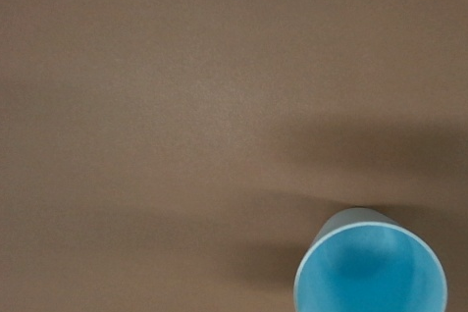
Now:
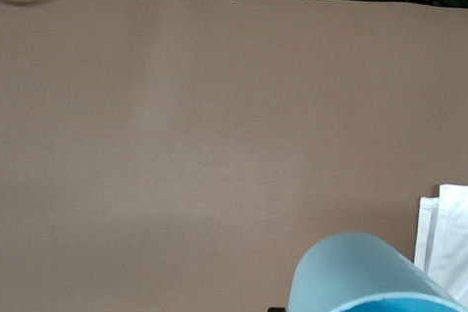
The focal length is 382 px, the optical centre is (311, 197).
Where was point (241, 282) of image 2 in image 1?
[290, 209]
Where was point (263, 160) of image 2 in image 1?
[332, 15]
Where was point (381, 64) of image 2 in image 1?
out of view
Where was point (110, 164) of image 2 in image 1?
[81, 13]
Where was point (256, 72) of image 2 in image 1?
out of view
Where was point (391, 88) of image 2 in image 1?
out of view
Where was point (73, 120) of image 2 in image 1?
out of view
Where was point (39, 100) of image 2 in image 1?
out of view
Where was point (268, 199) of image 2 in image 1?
[337, 82]
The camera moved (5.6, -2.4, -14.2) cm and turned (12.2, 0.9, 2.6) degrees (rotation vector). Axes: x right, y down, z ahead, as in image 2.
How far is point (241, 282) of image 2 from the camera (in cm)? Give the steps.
Match in image 1: (290, 209)
Lens distortion: small
Corrected for the turn = (290, 209) rotated by (-12.2, -0.9, -2.6) degrees = (286, 293)
Shift in x = 286 - 241 = 45 px
Pixels from centre = 286 - 311 = -25 px
Depth = (focal length * move right - pixels from centre * move ahead) / shift = (382 * 5.6 - (-25) * (-14.2)) / 45 = (2139.2 - 355) / 45 = 1784.2 / 45 = 39.6 cm
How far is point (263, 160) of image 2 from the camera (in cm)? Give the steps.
Match in image 1: (332, 15)
Lens distortion: small
Corrected for the turn = (332, 15) rotated by (-12.2, -0.9, -2.6) degrees = (319, 106)
Shift in x = 319 - 263 = 56 px
Pixels from centre = 319 - 311 = 8 px
Depth = (focal length * move right - pixels from centre * move ahead) / shift = (382 * 5.6 - 8 * (-14.2)) / 56 = (2139.2 - (-113.6)) / 56 = 2252.8 / 56 = 40.2 cm
